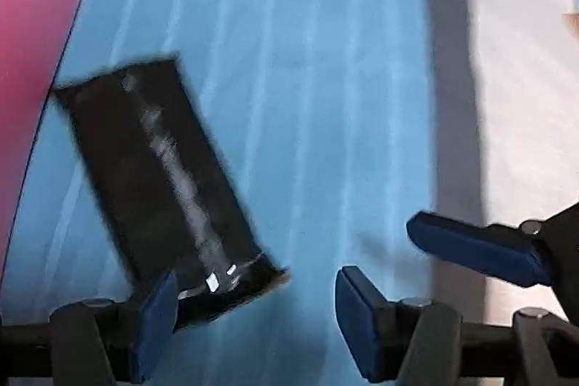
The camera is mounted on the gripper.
if the fingers only open to 0.064 m, is the black snack bar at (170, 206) narrow enough for them? Yes or no?
Answer:
Yes.
Say right or left: which way should the black snack bar move to be centred horizontally in this photo?
Answer:
right
